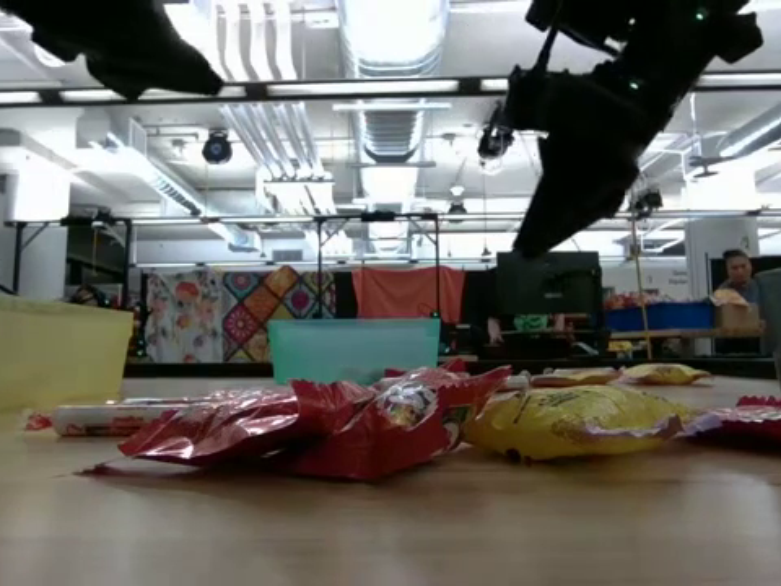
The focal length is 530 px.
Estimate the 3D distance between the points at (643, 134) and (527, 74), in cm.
9.1
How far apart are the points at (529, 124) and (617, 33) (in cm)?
8.5
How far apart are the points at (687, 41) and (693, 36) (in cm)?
0.5
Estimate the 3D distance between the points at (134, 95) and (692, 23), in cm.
38.7
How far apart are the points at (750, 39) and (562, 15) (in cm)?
12.6
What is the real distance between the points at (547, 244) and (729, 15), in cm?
19.2
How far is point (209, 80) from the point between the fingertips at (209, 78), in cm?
0.8
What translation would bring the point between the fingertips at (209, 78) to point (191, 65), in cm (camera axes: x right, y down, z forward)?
-0.6, -0.2, -1.4
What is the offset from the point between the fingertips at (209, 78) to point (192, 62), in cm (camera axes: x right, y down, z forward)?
-0.5, -0.3, -1.4
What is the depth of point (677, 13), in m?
0.36
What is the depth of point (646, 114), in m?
0.37
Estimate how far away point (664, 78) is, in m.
0.36
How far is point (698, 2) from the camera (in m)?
0.36
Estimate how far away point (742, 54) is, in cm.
37.9
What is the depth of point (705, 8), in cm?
35.7
